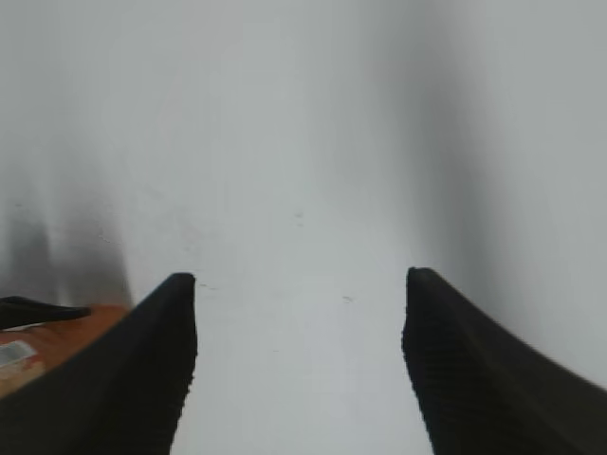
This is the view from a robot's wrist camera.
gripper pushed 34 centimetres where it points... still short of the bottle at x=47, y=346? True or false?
False.

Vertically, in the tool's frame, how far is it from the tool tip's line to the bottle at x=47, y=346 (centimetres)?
Down 15.7 centimetres.

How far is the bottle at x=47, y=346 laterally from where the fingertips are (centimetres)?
Left 18.1 centimetres.

